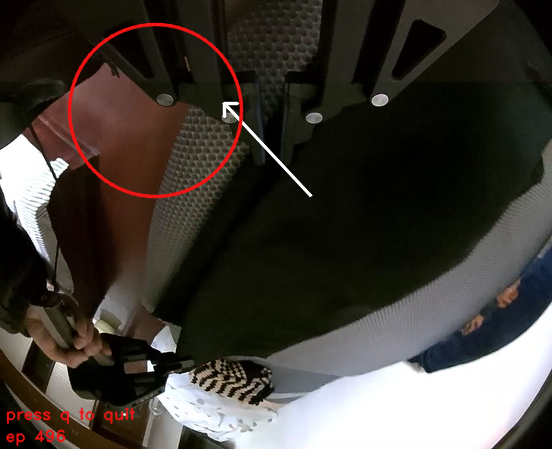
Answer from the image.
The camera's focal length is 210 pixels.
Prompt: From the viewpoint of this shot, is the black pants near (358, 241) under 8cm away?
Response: no

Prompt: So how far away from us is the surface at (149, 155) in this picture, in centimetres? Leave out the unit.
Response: 75.4

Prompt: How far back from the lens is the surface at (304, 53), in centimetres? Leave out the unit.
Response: 9.8

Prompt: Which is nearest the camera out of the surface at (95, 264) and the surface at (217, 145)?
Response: surface at (217, 145)

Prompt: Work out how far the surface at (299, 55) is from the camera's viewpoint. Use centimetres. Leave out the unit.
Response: 9.8

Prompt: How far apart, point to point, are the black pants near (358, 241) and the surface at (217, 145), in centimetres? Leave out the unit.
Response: 13.2

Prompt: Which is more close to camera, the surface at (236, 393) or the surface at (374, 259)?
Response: surface at (374, 259)

